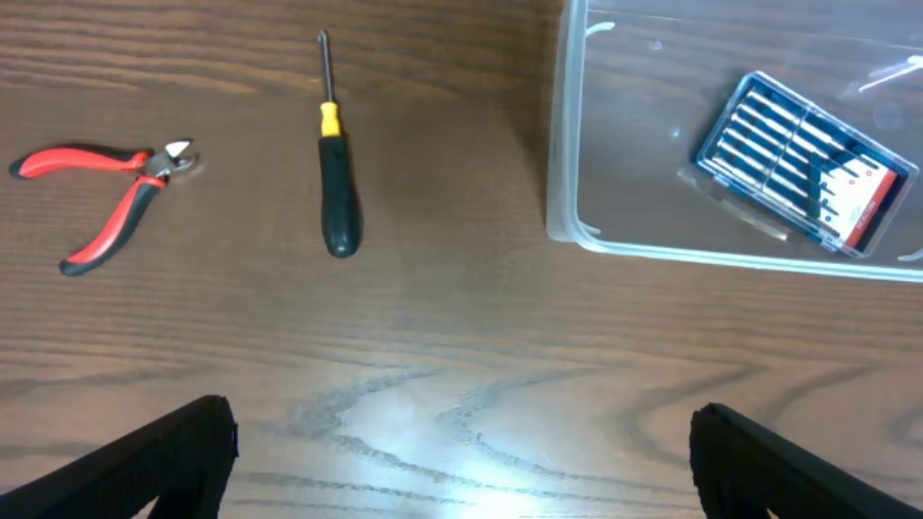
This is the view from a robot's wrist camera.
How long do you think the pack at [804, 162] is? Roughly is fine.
6 inches
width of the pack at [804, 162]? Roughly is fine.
3 inches
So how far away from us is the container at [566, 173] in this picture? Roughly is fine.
12 inches
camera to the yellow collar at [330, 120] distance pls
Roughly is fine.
12 inches
